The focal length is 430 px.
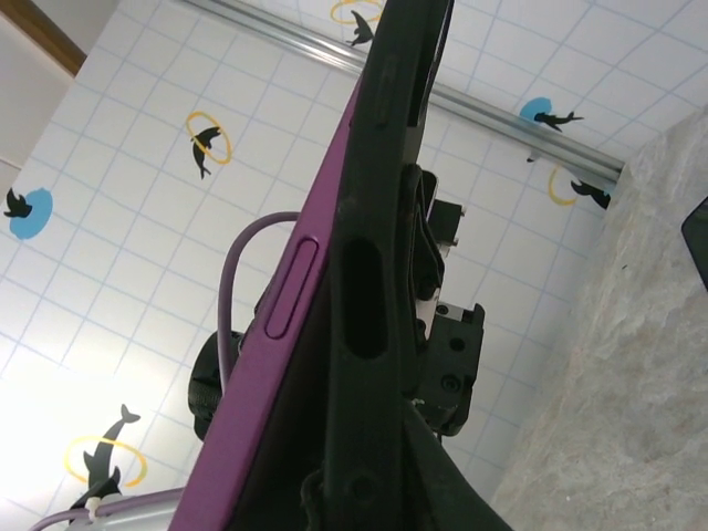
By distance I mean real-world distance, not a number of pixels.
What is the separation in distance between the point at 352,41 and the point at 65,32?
180.7cm

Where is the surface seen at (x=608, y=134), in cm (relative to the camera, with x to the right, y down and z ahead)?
(39.9, -21.0, 68.3)

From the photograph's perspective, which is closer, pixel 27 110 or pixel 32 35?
pixel 32 35

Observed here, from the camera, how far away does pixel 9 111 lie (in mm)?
1806

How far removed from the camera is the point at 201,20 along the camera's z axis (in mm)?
794

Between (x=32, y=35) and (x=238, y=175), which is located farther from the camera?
(x=32, y=35)

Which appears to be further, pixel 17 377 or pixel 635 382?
pixel 17 377

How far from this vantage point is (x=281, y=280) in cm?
6.8

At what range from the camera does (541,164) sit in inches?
29.90

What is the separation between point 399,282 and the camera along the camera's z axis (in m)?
0.071

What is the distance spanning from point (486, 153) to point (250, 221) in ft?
1.409

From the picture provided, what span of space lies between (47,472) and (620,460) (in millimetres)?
816

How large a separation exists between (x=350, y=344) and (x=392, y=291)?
10 millimetres

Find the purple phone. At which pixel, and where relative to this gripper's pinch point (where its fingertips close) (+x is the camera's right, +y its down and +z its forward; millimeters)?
(278, 333), offset (-14, -25, -31)

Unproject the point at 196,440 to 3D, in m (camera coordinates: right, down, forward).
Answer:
(-0.262, 0.283, 0.697)

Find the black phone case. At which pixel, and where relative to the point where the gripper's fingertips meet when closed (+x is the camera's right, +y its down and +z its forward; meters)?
(371,221), offset (0.000, -0.042, -0.026)

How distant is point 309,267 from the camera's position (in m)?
0.068

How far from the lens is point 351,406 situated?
0.195ft

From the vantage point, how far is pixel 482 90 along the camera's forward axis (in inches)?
28.35
